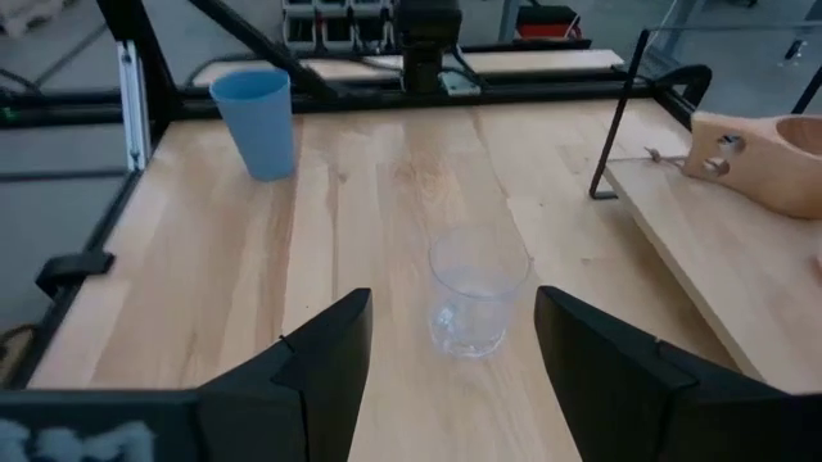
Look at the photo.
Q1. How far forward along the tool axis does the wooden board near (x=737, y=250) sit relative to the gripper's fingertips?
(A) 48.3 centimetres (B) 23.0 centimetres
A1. B

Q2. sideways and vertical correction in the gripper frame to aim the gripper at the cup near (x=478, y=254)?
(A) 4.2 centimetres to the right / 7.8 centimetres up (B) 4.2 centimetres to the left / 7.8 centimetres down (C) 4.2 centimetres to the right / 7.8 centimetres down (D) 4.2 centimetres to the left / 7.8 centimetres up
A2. C

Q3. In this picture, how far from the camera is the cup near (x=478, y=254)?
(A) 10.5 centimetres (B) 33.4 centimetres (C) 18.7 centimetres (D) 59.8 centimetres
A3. B

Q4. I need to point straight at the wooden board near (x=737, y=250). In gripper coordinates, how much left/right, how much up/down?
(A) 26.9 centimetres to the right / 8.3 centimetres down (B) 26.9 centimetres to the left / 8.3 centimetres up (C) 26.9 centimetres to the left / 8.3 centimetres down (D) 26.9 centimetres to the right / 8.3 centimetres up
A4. A

